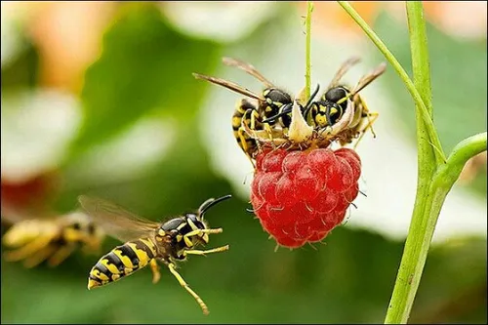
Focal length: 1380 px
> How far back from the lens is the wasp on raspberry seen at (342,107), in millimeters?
197 mm
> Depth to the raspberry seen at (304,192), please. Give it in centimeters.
19.4 cm
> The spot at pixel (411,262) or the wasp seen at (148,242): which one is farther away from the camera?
the wasp seen at (148,242)
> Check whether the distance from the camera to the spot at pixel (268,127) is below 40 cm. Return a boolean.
true
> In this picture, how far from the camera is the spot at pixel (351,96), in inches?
7.8 in
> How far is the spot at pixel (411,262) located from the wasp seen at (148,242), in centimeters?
5.2 cm
